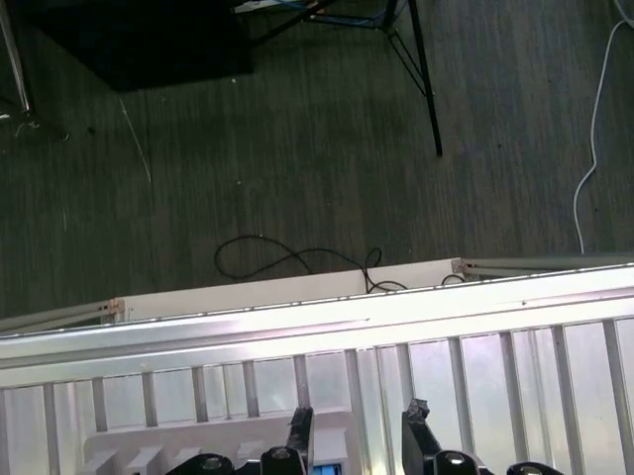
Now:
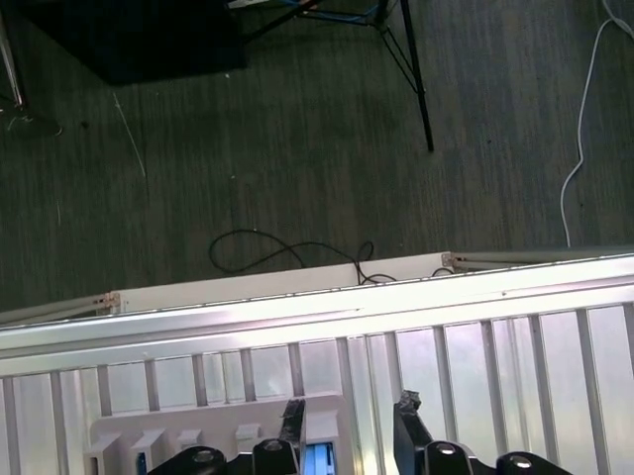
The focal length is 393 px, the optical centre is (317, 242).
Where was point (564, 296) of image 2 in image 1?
[589, 305]
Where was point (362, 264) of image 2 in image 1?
[369, 271]
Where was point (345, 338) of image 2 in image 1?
[354, 350]
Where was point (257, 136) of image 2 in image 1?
[263, 141]
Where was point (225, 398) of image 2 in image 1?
[226, 413]
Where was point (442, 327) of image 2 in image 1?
[458, 338]
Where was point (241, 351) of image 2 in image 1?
[243, 364]
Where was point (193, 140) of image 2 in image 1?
[199, 145]
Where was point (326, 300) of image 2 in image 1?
[334, 309]
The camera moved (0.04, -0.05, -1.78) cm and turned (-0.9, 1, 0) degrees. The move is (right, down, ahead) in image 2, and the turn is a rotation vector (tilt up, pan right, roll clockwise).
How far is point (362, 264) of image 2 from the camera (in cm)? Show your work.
Same point in image 1: (369, 271)
Lens distortion: small
Corrected for the turn = (369, 271) rotated by (0.9, -1, 0) degrees = (362, 265)
Shift in y = 265 - 264 = 1 px, too small to triangulate
Depth: about 105.7 cm
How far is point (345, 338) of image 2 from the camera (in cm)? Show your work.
Same point in image 1: (354, 350)
Lens distortion: small
Corrected for the turn = (354, 350) rotated by (0.9, -1, 0) degrees = (347, 343)
Shift in y = 343 - 338 = 5 px, too small to triangulate
Depth: about 31.9 cm
